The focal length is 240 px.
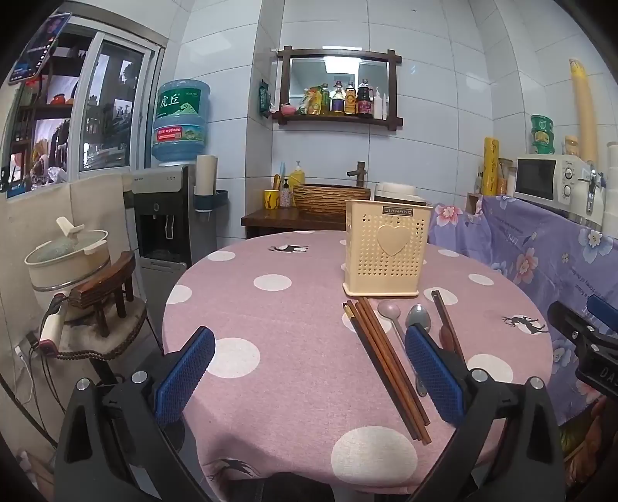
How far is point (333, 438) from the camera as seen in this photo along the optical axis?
0.513ft

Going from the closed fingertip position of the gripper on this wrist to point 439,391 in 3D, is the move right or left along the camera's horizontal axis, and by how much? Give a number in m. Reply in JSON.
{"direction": "right", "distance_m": 0.048}

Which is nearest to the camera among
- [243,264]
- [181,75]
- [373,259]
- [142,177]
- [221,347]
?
[221,347]

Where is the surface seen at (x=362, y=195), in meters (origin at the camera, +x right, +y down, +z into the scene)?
(0.239, -0.291, 1.030)

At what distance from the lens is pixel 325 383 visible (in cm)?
21.9

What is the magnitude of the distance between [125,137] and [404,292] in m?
1.263

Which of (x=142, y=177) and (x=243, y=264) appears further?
(x=142, y=177)

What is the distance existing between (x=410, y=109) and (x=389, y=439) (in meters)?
1.565

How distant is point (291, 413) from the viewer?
0.181m

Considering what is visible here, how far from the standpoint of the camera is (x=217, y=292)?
1.262 feet

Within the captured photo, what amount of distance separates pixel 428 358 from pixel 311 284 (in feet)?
1.177

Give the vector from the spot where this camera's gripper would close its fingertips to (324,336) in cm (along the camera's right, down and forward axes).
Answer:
(1.9, 6.4, 16.3)

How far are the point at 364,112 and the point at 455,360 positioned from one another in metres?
1.355

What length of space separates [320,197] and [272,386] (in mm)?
889

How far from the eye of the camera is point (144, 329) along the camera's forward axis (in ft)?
3.279

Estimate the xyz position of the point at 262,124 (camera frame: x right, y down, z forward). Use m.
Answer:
(-0.259, -0.730, 1.122)

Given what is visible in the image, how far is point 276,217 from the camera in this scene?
1066 mm

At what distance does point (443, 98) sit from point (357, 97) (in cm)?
59.1

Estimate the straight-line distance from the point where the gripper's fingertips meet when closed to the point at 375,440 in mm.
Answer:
132

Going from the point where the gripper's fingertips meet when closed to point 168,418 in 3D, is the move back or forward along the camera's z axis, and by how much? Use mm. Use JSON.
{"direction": "back", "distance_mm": 75}

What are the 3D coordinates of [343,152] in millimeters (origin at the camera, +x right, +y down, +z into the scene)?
(204, -640, 1307)

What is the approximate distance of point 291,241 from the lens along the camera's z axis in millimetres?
701

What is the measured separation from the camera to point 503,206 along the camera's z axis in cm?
88.1

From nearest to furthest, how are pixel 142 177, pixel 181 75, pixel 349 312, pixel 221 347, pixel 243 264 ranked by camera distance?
pixel 221 347
pixel 349 312
pixel 243 264
pixel 142 177
pixel 181 75

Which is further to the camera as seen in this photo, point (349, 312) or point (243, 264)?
point (243, 264)

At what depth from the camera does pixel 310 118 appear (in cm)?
121.2

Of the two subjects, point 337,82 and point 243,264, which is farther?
point 337,82
